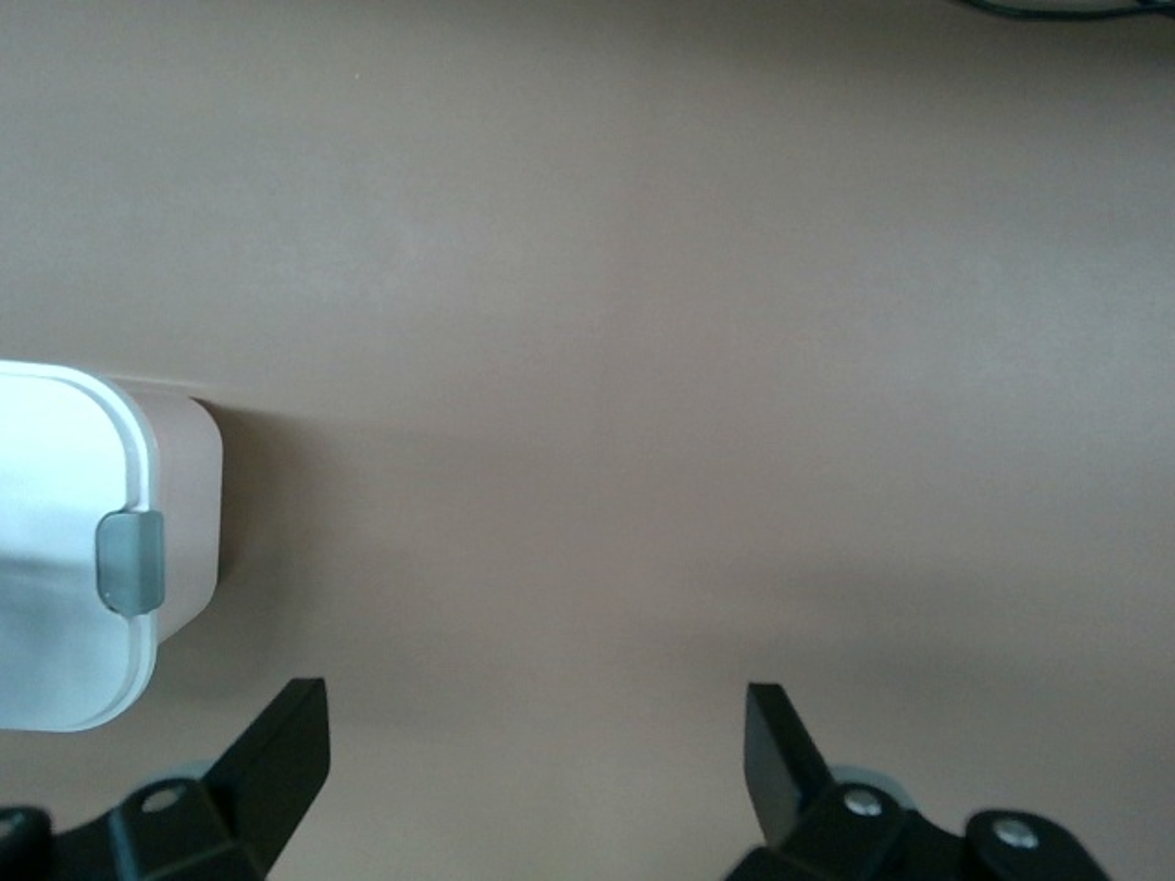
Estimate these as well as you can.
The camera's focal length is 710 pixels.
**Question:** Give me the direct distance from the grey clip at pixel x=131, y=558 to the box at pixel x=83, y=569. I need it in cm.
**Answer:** 3.5 cm

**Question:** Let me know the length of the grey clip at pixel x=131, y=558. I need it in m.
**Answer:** 0.068 m

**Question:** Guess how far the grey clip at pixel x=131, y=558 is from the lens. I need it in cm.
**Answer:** 44.0 cm

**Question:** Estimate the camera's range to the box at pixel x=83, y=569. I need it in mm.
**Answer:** 445 mm

